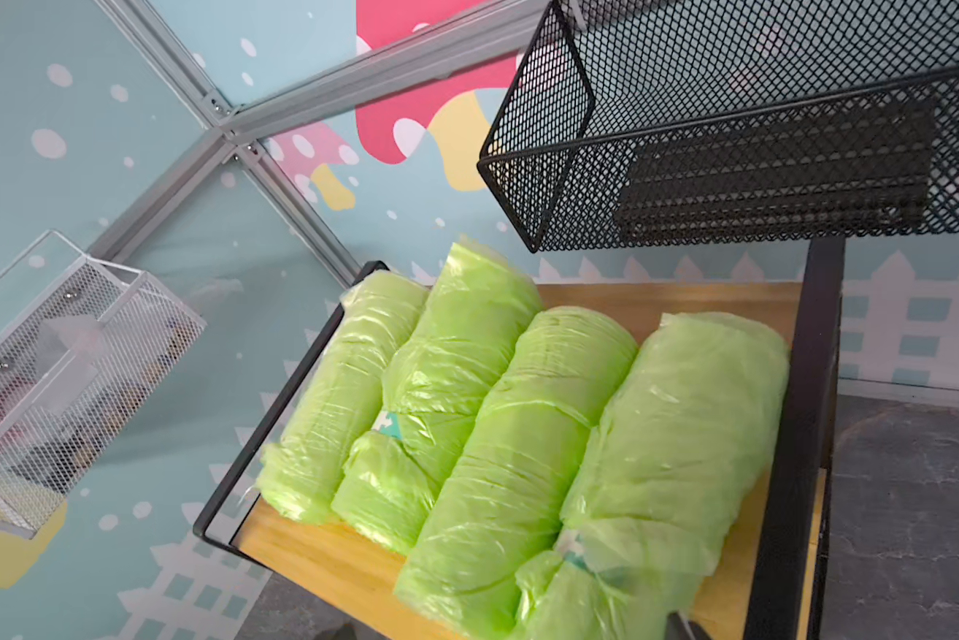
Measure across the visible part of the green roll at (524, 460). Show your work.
True size ≈ 13.0 cm
Endpoints: (445, 623), (597, 313)
Apparent size = √((597 − 445)² + (623 − 313)²) = 345 px
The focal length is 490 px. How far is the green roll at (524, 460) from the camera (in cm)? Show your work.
Depth = focal length × true size ÷ apparent size = 490 × 13.0 ÷ 345 = 18.5 cm
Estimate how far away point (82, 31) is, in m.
0.553
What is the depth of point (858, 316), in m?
0.492
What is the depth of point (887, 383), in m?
0.528
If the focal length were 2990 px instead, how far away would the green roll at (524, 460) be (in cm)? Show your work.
Depth = focal length × true size ÷ apparent size = 2990 × 13.0 ÷ 345 = 112.7 cm
